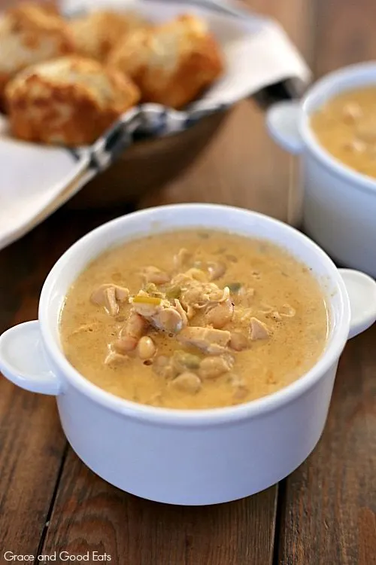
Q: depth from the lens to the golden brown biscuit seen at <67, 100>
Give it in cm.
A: 60.4 centimeters.
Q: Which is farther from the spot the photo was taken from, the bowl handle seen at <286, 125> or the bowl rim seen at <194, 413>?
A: The bowl handle.
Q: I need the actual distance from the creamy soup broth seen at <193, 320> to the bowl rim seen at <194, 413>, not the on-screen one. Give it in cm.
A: 6.2 centimeters.
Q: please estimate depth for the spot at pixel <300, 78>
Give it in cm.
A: 67.2 centimeters.
